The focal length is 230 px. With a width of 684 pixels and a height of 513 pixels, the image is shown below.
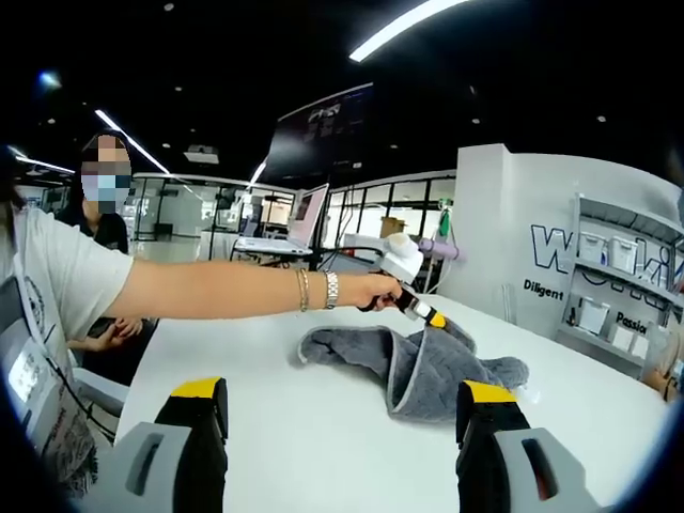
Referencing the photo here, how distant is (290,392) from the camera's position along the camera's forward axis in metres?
0.24

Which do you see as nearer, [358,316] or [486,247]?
[358,316]

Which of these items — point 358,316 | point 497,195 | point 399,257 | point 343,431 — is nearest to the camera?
point 343,431

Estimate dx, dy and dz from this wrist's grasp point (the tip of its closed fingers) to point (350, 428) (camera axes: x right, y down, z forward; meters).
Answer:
(-0.002, 0.116, 0.074)

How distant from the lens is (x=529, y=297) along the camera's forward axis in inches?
64.73

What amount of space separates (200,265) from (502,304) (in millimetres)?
2513

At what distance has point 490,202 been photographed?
204.5 cm

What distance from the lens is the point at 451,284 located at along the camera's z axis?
2.40m

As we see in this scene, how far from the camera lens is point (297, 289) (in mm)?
324

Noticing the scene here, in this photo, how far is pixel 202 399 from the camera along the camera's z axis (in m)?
0.07

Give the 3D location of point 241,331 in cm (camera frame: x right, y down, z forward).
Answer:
(-18.4, 11.0, 37.0)

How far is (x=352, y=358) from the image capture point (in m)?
0.32

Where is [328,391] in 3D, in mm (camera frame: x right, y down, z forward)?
(-17, 157, 263)

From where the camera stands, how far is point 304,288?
0.33 metres

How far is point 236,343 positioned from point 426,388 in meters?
0.29

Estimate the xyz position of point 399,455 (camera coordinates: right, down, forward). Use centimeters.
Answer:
(5.8, 18.6, 16.4)

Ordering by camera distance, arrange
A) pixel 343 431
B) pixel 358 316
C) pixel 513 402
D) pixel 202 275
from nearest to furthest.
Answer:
pixel 513 402, pixel 343 431, pixel 202 275, pixel 358 316

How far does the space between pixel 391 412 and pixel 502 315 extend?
2.32m

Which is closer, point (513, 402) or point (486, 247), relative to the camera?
point (513, 402)

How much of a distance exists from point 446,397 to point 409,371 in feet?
0.22

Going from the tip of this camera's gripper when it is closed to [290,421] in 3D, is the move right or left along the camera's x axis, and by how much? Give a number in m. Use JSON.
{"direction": "left", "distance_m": 0.066}

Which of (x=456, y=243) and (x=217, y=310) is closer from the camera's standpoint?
(x=217, y=310)

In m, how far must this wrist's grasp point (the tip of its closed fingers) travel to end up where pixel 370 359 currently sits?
0.20

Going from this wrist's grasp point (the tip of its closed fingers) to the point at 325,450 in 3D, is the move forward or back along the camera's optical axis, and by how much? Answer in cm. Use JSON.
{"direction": "forward", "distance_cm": 3.7}

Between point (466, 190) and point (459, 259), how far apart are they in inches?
33.48

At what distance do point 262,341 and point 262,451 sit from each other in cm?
22.4

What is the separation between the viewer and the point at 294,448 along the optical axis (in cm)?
16.0
